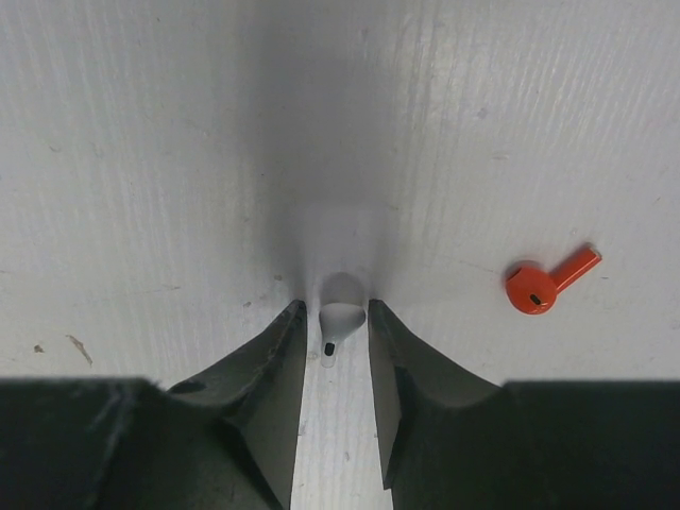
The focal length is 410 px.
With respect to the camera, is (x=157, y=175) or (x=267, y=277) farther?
(x=267, y=277)

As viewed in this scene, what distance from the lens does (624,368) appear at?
0.176 meters

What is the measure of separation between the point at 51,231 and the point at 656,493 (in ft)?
0.516

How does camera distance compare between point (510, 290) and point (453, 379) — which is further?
point (510, 290)

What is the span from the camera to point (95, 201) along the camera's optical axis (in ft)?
0.418

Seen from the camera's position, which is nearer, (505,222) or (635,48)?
(635,48)

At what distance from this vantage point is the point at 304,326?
13.0 cm

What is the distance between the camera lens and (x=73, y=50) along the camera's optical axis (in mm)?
105

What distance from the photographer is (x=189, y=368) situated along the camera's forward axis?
16.8cm

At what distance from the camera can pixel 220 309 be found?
15.2 centimetres

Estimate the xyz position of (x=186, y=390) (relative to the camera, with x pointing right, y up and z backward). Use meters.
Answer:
(-0.026, -0.022, -0.069)

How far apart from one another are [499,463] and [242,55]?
0.107 m

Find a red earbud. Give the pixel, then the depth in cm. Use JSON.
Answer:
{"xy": [537, 285], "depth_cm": 14.1}

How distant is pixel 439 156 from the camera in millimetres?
123

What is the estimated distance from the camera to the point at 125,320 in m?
0.153

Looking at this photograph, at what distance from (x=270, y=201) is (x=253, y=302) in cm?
4.1

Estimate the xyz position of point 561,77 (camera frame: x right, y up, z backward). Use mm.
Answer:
(60, 49, -112)

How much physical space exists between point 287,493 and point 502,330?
106 mm
